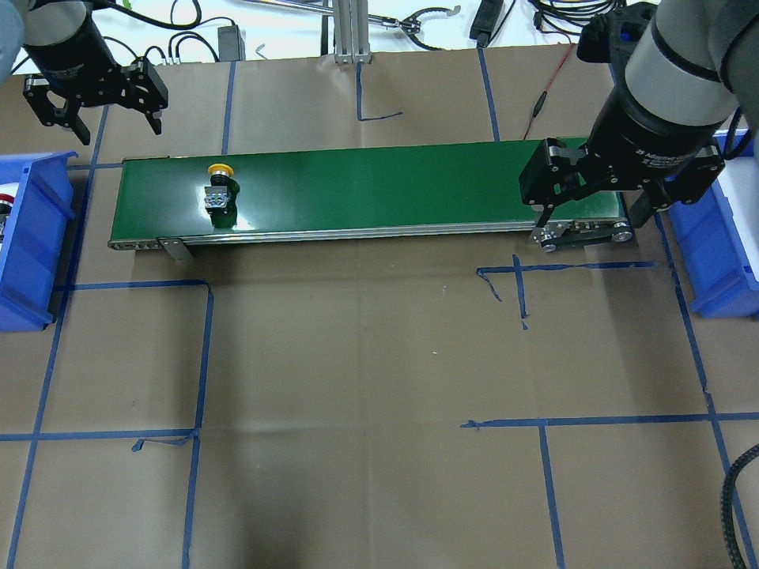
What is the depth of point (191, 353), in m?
0.85
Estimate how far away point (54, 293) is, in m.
0.89
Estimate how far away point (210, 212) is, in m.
0.86
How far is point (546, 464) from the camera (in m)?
0.75
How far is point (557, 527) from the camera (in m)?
0.72
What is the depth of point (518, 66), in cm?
104.4
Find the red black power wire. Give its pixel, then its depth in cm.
(539, 104), 100.3 cm
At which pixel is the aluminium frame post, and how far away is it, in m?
(351, 19), 0.978 m
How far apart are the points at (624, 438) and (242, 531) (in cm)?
53.7
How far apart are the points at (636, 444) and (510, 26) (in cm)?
89.8
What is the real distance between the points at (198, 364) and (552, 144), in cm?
60.4
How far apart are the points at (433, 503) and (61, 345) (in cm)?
61.2
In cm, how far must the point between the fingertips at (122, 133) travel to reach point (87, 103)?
7.0
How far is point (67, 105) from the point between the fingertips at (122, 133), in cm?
8.1
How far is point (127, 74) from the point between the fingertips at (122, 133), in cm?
10.5
